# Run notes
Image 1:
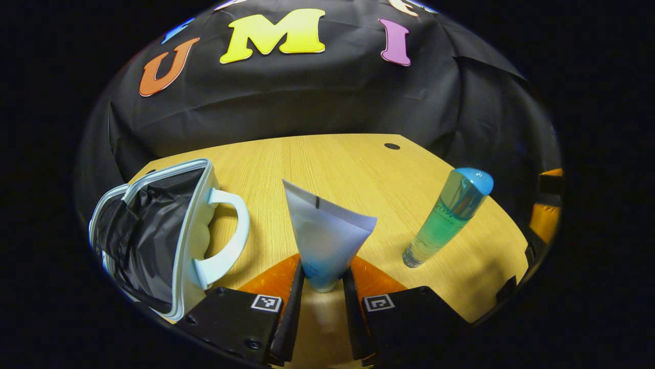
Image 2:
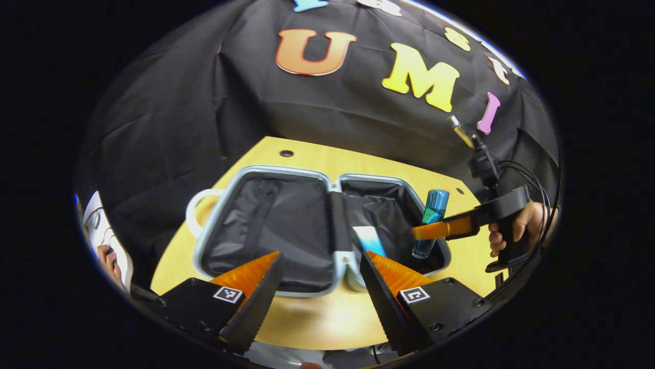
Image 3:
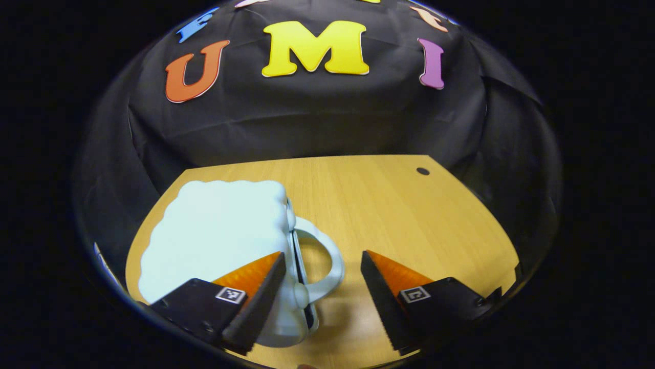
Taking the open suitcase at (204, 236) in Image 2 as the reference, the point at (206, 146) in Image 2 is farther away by thirty-four centimetres.
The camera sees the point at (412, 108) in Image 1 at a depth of fifty centimetres.
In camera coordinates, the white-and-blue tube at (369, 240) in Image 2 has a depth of thirty centimetres.
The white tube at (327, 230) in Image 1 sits seven centimetres from the camera.
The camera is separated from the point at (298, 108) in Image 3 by forty-three centimetres.
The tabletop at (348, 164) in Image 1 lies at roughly thirty-four centimetres from the camera.
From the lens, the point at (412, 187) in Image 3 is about forty-one centimetres away.
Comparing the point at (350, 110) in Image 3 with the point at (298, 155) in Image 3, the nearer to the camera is the point at (350, 110) in Image 3.
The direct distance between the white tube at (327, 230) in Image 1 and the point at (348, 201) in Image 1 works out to eighteen centimetres.
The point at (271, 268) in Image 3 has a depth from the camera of eleven centimetres.
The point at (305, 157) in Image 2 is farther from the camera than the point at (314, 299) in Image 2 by thirty-four centimetres.
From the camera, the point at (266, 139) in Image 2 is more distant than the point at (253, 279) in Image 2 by fifty-two centimetres.
